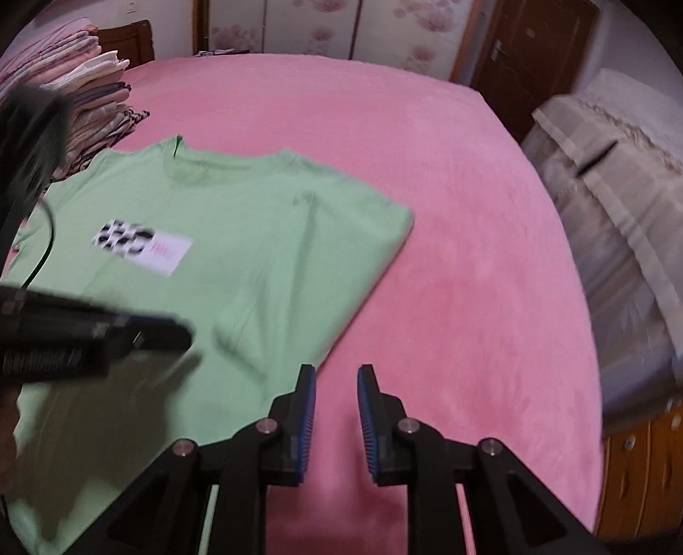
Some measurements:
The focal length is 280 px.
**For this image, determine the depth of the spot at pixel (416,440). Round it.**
I'd estimate 7 cm.

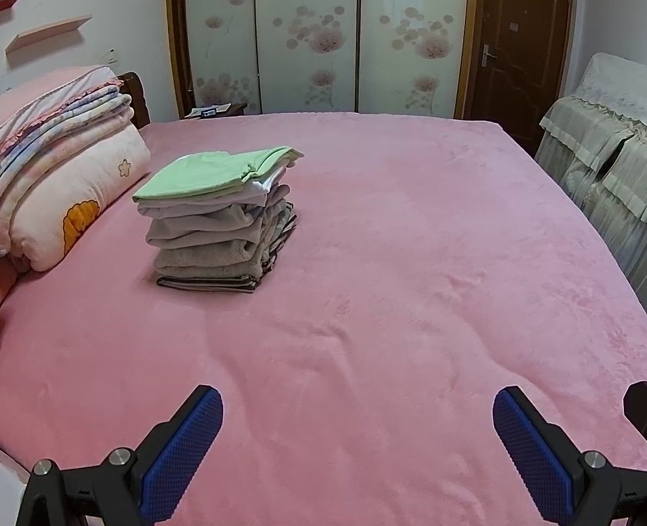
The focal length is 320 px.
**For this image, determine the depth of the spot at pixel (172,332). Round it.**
I'd estimate 50 cm.

